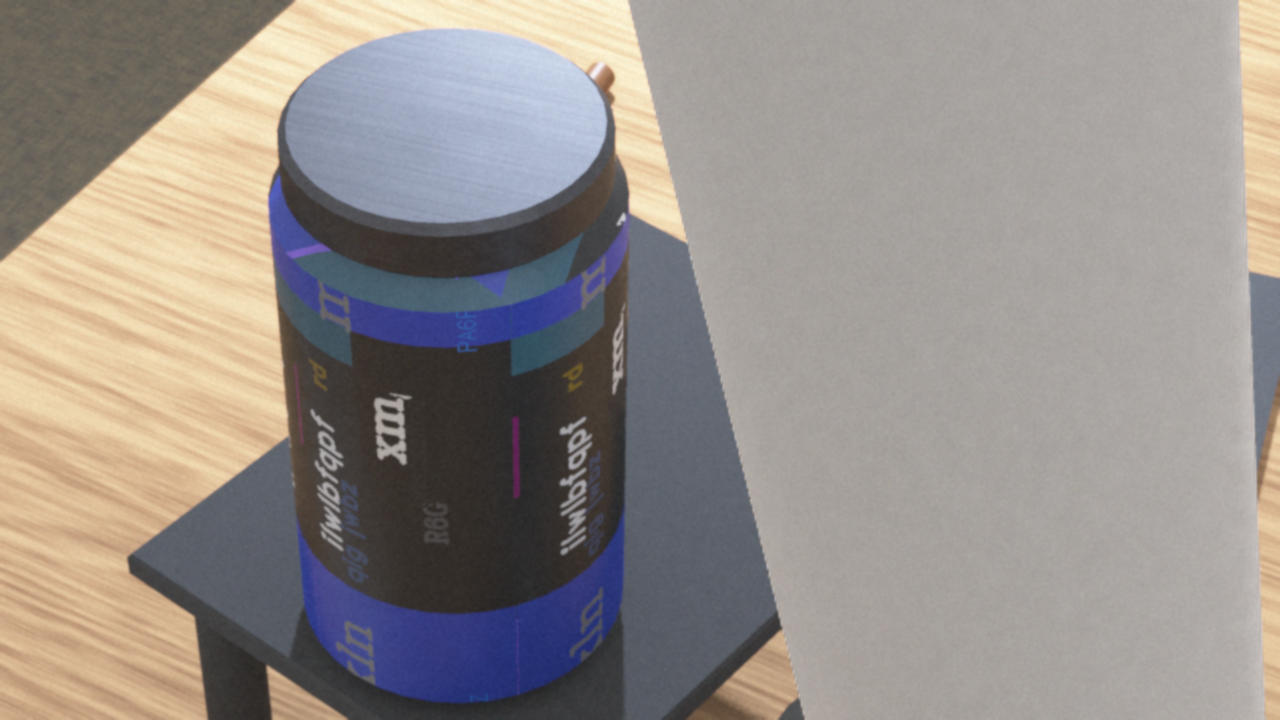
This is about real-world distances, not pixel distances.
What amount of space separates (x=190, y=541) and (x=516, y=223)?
17.9 centimetres

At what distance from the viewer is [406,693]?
68.9 centimetres

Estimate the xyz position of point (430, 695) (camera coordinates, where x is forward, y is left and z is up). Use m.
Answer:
(0.688, 0.050, -0.080)

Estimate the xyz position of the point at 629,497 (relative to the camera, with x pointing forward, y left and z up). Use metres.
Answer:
(0.750, 0.003, -0.036)

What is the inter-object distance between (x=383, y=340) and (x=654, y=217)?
0.346m

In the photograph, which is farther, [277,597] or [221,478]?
[221,478]

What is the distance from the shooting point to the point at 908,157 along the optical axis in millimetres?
364

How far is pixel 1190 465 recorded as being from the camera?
0.428 metres

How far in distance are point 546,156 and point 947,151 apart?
0.258 meters

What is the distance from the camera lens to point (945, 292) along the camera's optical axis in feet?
1.255

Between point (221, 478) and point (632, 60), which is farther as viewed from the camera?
point (632, 60)

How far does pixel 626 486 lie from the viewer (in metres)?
0.753

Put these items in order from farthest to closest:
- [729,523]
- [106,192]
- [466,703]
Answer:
1. [106,192]
2. [729,523]
3. [466,703]

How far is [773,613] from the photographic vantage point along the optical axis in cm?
72.0

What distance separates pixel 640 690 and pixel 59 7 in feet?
6.406

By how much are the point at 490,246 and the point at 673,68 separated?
227mm

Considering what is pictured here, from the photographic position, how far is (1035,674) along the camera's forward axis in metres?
0.447

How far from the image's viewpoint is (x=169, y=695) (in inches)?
31.29

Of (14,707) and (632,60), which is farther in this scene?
(632,60)

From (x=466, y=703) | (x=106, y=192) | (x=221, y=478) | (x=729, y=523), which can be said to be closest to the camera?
(x=466, y=703)

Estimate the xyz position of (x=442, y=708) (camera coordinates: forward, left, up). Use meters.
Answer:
(0.695, 0.047, -0.084)

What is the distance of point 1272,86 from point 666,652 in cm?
40.7

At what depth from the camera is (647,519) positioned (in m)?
0.744
